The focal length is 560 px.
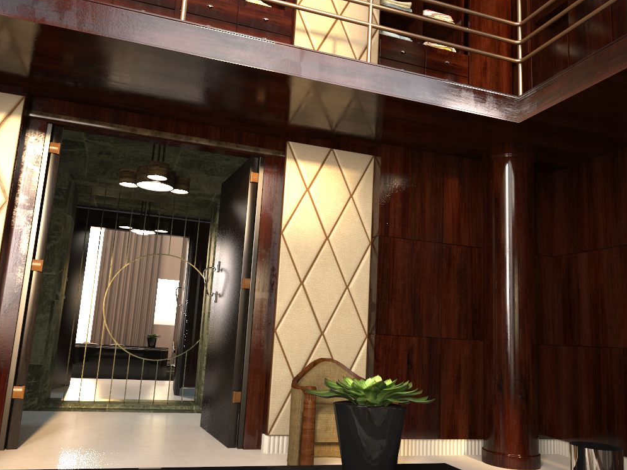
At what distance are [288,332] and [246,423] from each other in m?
0.58

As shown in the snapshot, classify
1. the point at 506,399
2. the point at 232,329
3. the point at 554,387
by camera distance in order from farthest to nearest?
1. the point at 554,387
2. the point at 232,329
3. the point at 506,399

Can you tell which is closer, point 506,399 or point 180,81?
point 180,81

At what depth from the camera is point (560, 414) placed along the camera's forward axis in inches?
146

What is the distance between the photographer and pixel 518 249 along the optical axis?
3380mm

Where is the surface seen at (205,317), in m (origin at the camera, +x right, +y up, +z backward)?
(-0.95, -0.73, -4.95)

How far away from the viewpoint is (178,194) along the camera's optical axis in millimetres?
4950

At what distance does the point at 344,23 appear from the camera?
3.77 m

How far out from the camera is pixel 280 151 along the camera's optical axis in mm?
3593

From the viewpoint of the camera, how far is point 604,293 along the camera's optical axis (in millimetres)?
3473

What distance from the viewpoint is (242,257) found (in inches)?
137

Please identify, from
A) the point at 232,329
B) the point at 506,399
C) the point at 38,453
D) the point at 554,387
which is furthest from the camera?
the point at 554,387

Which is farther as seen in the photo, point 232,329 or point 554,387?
point 554,387

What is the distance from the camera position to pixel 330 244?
3.50m

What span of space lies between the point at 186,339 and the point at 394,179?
2.50 meters

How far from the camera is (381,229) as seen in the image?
139 inches

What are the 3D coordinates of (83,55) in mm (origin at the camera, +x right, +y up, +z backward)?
(-1103, 859, -2670)

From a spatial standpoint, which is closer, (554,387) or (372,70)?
(372,70)

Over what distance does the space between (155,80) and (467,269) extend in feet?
7.35

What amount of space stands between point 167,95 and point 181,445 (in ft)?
6.59

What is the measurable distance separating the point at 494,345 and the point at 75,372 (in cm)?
336

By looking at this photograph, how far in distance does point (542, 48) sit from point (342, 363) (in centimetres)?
215

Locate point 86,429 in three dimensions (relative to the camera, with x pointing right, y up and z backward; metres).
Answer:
(-1.46, -1.25, -3.58)
